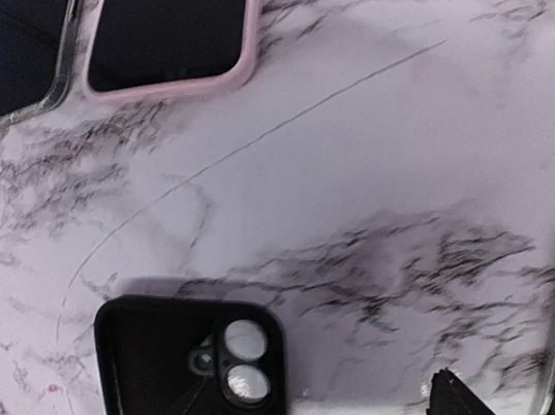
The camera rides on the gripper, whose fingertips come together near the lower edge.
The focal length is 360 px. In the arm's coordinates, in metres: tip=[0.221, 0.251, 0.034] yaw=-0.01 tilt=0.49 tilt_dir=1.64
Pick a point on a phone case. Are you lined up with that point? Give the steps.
Phone case: pixel (240, 73)
Where the gripper would land: (328, 360)
Offset right in the picture: about -0.029 m
Offset up in the picture: about 0.103 m
Picture right, in the arm's axes = (cos(yaw), sin(yaw)) = (cos(-0.01), sin(-0.01)) = (1.000, -0.010)
Picture up, in the arm's axes = (-sin(yaw), cos(yaw)) = (0.010, 1.000)
Move = offset right * picture right + offset up * picture up = -0.029 * (1.000, -0.010) + 0.103 * (0.010, 1.000) = (-0.028, 0.103) m
New position = tip + move = (0.221, 0.251) + (-0.028, 0.103) = (0.193, 0.354) m
Distance to move = sqrt((-0.028)^2 + 0.103^2) = 0.107 m
Lined up (within 0.02 m)? 0.107 >= 0.02, so no
